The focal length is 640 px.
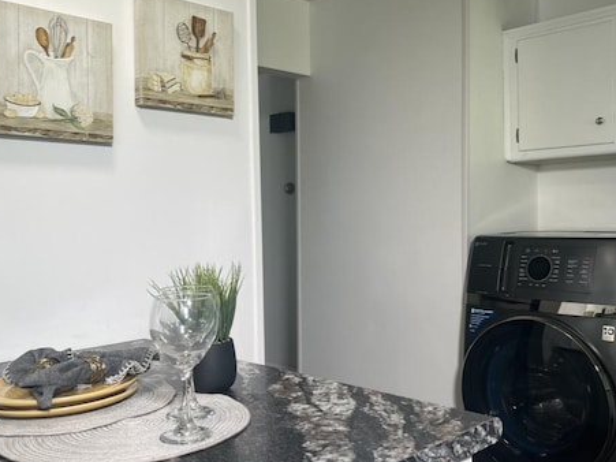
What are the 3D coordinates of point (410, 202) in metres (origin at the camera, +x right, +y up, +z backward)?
(0.43, 0.12, -2.67)

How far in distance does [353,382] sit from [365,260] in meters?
0.56

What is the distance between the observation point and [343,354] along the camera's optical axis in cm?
297

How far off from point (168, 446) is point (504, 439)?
168cm

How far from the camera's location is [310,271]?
3115mm

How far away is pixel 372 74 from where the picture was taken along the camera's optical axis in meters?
2.82

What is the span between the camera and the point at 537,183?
283cm

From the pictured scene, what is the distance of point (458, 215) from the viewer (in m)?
2.48

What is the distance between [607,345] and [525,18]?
1.49 meters

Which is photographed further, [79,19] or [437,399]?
[437,399]

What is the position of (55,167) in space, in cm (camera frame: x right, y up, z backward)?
(-55, 14, -143)

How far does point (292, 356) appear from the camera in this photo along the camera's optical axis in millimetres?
3921

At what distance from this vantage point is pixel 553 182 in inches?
109

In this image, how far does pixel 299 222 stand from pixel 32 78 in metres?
1.89

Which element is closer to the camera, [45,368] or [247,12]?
[45,368]

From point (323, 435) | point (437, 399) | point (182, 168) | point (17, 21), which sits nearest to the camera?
point (323, 435)

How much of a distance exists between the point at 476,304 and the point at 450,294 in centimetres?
22

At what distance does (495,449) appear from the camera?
223cm

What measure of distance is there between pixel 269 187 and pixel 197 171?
2.26 meters

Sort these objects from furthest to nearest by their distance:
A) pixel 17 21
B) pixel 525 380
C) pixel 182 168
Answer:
pixel 525 380
pixel 182 168
pixel 17 21

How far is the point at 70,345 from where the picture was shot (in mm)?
1453

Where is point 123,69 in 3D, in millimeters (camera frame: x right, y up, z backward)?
(-433, 381, -1526)

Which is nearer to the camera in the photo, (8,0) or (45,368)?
(45,368)
